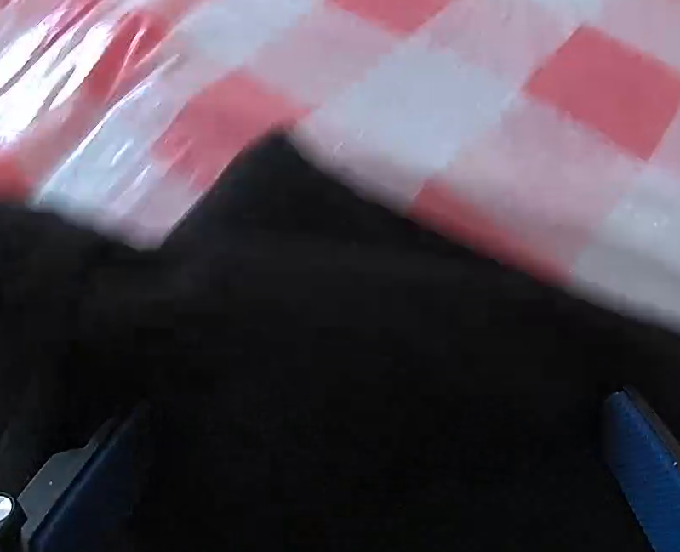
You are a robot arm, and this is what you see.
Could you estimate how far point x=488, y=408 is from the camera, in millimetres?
109 mm from the camera.

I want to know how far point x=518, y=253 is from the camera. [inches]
6.2 in from the camera.

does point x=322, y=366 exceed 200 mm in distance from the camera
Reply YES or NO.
NO

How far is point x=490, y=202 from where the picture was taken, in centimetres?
16.8 cm or so.

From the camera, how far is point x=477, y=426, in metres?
The depth is 0.109 m.

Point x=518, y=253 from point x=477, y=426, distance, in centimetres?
Somewhere around 6.9 cm.

